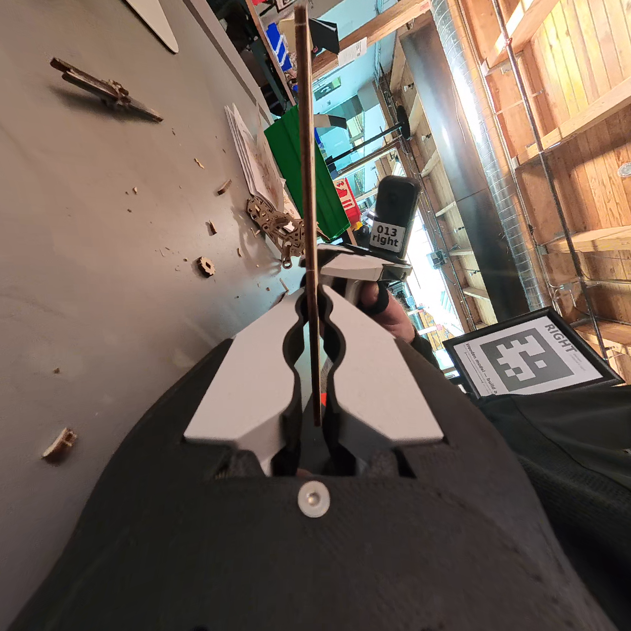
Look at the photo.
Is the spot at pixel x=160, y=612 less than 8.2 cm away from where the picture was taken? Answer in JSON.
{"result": true}
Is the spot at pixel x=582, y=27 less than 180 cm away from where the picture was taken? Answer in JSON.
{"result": false}
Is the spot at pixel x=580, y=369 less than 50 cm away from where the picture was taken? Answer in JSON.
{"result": false}
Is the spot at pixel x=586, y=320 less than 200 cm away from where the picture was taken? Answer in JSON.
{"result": false}
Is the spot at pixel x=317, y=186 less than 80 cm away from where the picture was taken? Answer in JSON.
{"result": true}
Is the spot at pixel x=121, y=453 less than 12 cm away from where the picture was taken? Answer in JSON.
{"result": true}
